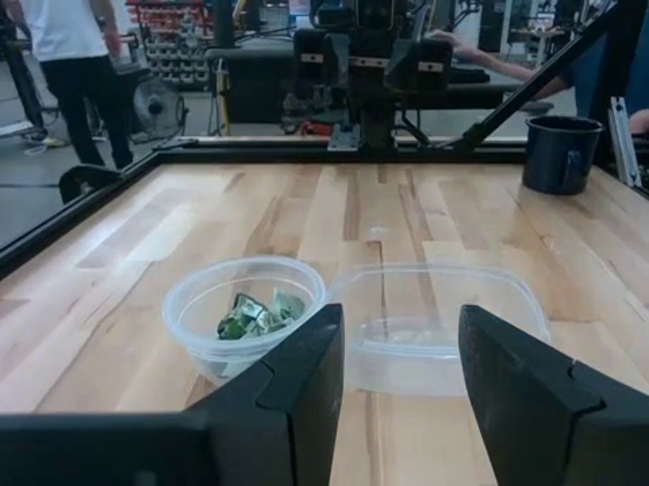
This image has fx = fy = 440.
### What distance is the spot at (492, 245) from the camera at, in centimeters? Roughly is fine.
51 centimeters.

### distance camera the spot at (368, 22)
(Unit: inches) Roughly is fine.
21 inches.

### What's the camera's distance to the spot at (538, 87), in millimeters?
748 millimeters.

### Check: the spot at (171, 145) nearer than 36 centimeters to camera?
No.

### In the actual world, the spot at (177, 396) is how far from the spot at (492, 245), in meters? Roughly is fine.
0.37 meters.

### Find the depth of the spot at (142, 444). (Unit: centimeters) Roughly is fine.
4 centimeters.

